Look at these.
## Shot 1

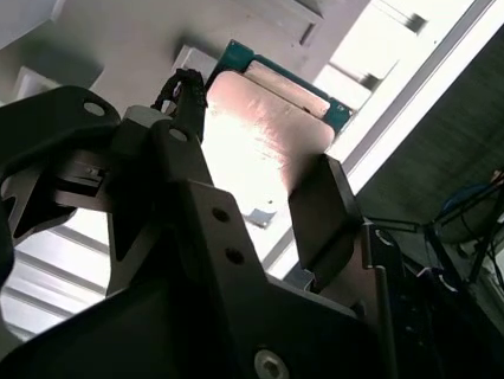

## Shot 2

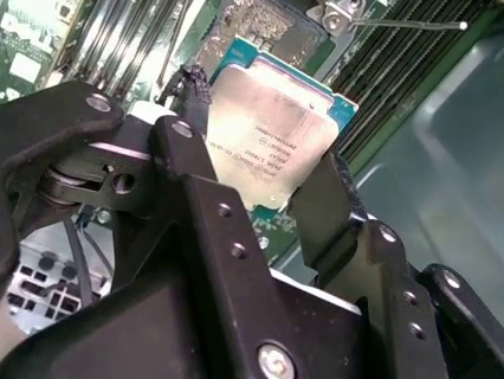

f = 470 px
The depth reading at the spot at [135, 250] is 10.2 centimeters.
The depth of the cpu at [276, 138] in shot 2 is 15.1 centimeters.
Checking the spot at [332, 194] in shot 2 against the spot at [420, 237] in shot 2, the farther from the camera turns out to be the spot at [420, 237] in shot 2.
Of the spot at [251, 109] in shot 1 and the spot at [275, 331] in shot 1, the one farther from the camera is the spot at [251, 109] in shot 1.
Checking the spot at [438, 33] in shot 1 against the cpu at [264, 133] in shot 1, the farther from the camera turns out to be the spot at [438, 33] in shot 1.
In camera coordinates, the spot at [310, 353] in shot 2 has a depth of 8.0 centimeters.
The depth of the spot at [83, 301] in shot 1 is 36.9 centimeters.
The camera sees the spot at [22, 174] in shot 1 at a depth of 8.9 centimeters.
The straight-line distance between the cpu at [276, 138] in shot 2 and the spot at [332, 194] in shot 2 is 2.6 centimeters.
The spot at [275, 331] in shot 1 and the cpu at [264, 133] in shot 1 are 8.5 centimeters apart.
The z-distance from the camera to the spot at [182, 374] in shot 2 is 6.4 centimeters.
